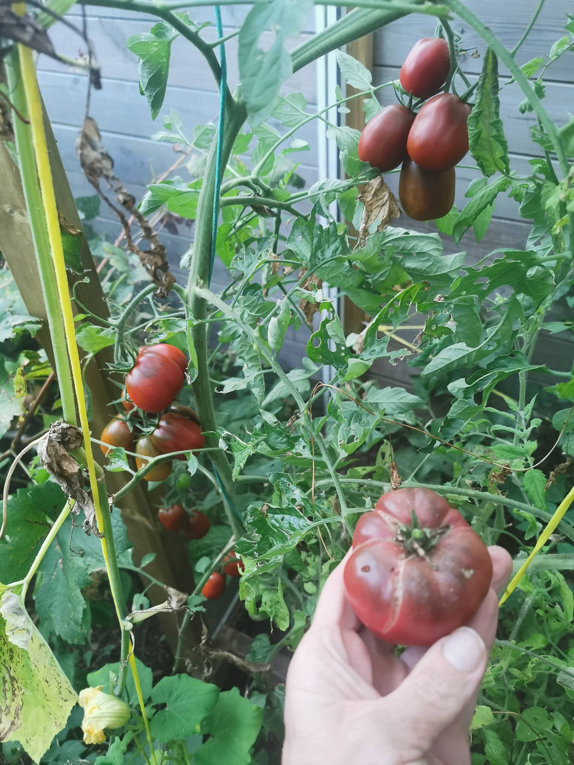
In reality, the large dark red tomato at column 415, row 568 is 8.8 cm wide.
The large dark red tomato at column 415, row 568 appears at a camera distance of 33.8 cm.
